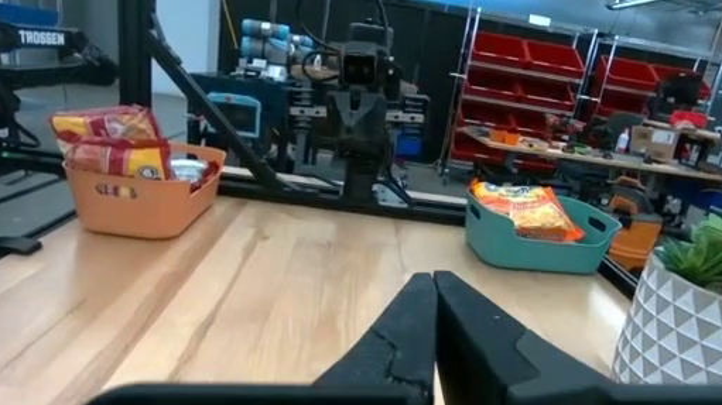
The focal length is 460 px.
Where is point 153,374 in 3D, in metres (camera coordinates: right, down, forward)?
(-0.151, 0.126, 0.338)

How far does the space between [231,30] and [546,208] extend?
14.447 feet

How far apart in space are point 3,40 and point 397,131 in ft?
1.939

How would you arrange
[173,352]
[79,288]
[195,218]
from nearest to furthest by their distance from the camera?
1. [173,352]
2. [79,288]
3. [195,218]

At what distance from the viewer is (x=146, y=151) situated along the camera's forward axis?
503mm

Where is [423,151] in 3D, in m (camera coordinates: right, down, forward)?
(0.613, -0.494, 4.452)

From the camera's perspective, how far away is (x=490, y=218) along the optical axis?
60.2cm

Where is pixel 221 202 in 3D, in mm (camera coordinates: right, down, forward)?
(-216, 0, 721)

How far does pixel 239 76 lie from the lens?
8.861 ft

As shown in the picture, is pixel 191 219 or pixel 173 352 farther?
pixel 191 219

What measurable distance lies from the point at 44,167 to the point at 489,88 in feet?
13.266

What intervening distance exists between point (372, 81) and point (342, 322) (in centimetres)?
31.0

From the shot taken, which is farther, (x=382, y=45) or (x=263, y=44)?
(x=263, y=44)

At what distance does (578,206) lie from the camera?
0.702 m

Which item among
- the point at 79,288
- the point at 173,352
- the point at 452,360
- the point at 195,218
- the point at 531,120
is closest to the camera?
the point at 452,360

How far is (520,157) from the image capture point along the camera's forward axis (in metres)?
3.189

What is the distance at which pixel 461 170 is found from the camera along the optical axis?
4.281 metres

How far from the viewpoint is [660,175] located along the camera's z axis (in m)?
3.206

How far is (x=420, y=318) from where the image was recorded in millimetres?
77

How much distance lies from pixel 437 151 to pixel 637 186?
6.280 feet

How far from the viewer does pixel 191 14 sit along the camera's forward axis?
472.2cm

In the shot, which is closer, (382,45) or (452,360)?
(452,360)

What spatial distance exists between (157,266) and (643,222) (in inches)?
113.66
